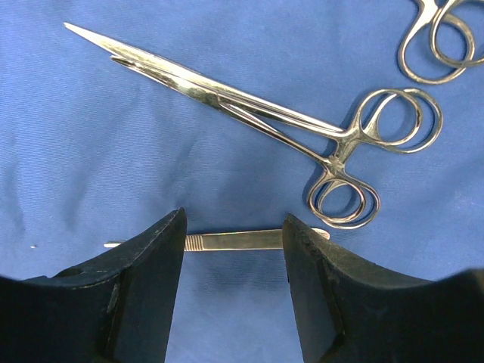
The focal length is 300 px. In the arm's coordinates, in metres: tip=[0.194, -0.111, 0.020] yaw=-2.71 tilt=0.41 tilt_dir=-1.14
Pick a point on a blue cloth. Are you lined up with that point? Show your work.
Blue cloth: at (107, 150)
Spot straight below the gripper: (232, 218)
Error right in the image: about -0.057 m
Error up in the image: about 0.036 m
Image right, in the arm's axes = (cos(yaw), sin(yaw)) = (cos(-2.71), sin(-2.71)) = (-0.908, -0.418)
Image up, in the arm's axes = (-sin(yaw), cos(yaw)) = (0.418, -0.908)
Move = error right * image right + error up * image up = -0.057 * (-0.908, -0.418) + 0.036 * (0.418, -0.908) = (0.067, -0.009) m
Goal = tip + move = (0.194, -0.111) + (0.067, -0.009) = (0.261, -0.120) m
Distance to move = sqrt(0.067^2 + (-0.009)^2) = 0.068 m
Lined up (within 0.02 m)? 0.068 >= 0.02, so no
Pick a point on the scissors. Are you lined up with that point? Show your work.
Scissors: at (243, 106)
Spot straight below the gripper: (232, 218)
Error right in the image: about 0.005 m
Error up in the image: about 0.057 m
Image right, in the arm's axes = (cos(yaw), sin(yaw)) = (cos(-2.71), sin(-2.71)) = (-0.908, -0.418)
Image up, in the arm's axes = (-sin(yaw), cos(yaw)) = (0.418, -0.908)
Move = error right * image right + error up * image up = 0.005 * (-0.908, -0.418) + 0.057 * (0.418, -0.908) = (0.019, -0.054) m
Goal = tip + move = (0.194, -0.111) + (0.019, -0.054) = (0.213, -0.165) m
Distance to move = sqrt(0.019^2 + (-0.054)^2) = 0.057 m
Lined up (within 0.02 m)? 0.057 >= 0.02, so no
